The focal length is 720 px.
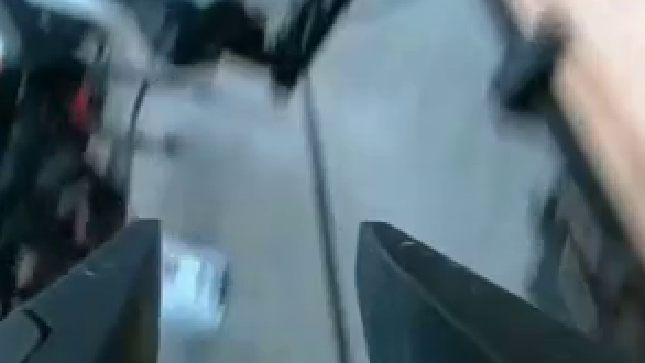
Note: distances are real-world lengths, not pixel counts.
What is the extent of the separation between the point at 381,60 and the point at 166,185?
6.432 feet

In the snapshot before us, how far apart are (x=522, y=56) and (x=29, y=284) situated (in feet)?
1.879

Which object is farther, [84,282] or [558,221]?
[558,221]

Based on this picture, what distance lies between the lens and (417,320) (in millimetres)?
87

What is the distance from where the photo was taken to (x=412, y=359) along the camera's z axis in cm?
9.0

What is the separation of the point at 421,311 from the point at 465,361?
0.034 ft

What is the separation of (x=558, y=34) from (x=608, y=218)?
114 millimetres

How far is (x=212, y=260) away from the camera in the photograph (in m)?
2.995

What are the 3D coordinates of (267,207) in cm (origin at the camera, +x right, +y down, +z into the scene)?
(-23.0, 10.5, 291.9)

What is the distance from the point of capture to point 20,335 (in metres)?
0.066

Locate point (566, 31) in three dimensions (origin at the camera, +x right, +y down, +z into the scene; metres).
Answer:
(0.133, -0.084, 0.423)

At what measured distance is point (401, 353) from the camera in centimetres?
9.2

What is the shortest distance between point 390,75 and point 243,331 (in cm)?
116.5

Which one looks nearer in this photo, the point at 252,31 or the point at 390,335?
the point at 390,335

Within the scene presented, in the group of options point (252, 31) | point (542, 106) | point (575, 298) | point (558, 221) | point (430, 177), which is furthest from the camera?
point (430, 177)

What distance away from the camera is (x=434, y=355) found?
84 mm

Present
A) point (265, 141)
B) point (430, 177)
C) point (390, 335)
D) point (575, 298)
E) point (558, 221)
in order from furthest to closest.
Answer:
point (265, 141), point (430, 177), point (558, 221), point (575, 298), point (390, 335)

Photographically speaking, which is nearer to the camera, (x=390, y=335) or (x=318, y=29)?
(x=390, y=335)

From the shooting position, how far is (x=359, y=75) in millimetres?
2568

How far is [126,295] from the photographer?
78mm

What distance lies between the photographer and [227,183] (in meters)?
3.337

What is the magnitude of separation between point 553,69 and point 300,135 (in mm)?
2420

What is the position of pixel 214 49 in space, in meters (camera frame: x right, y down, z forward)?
(-0.107, -0.130, 0.694)
